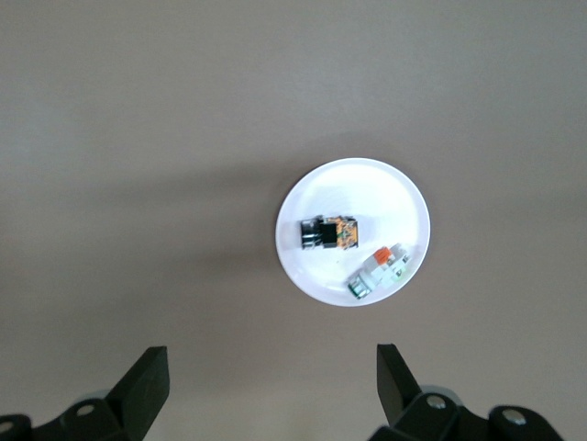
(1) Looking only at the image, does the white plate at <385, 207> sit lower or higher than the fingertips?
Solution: higher
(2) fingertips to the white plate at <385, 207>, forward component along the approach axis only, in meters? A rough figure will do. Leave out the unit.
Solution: 0.27
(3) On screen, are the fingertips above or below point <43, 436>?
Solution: above
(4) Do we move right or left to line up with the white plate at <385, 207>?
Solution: right
